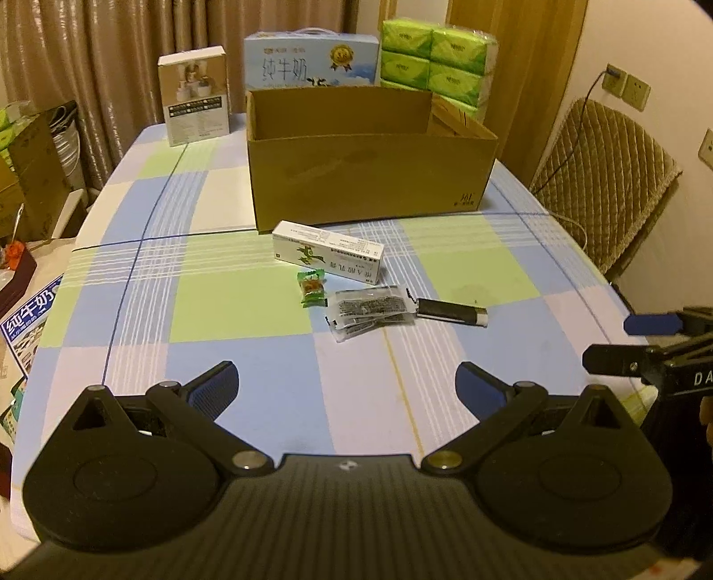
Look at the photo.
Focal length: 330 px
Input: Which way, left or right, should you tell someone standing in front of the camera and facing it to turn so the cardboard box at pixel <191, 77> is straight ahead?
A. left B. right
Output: B
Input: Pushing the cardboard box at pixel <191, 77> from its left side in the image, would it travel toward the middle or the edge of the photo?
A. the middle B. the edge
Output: A
